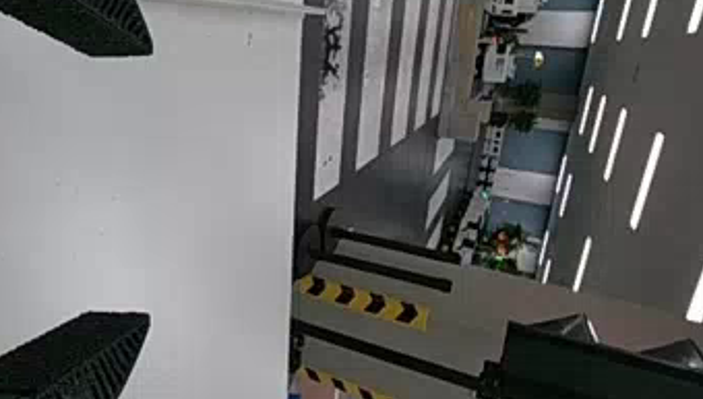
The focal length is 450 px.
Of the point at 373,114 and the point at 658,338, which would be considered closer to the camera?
the point at 658,338

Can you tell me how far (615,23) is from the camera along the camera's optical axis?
10.02 m

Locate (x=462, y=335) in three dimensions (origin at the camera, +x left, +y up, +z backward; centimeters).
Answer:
(-61.4, -76.5, -259.0)

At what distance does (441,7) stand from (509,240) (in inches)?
285.98

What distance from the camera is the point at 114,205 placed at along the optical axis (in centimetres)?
39.0

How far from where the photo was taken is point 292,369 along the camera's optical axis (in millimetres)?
2812

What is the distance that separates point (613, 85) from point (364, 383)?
8.74m

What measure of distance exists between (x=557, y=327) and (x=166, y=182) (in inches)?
71.10

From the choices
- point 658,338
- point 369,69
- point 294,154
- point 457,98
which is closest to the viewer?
point 294,154

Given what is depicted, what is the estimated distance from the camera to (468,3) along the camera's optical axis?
6.54 meters

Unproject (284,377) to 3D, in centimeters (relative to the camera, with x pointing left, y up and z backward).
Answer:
(12.8, -33.5, -84.7)

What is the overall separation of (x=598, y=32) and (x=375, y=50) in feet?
37.88

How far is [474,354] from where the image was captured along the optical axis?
257.7 centimetres

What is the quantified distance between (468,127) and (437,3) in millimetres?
2253

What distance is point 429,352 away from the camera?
2666 millimetres

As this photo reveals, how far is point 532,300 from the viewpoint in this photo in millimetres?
2854

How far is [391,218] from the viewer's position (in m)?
4.92

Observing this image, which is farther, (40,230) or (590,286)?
(590,286)

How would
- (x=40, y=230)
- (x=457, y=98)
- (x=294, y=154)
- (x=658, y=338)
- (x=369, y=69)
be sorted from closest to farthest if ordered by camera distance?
(x=40, y=230) → (x=294, y=154) → (x=658, y=338) → (x=369, y=69) → (x=457, y=98)

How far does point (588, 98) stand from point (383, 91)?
33.141ft

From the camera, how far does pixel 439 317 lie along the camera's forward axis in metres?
2.63

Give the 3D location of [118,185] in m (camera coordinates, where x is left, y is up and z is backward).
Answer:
(0.210, 0.013, -0.389)

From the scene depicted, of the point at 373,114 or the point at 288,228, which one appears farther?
the point at 373,114
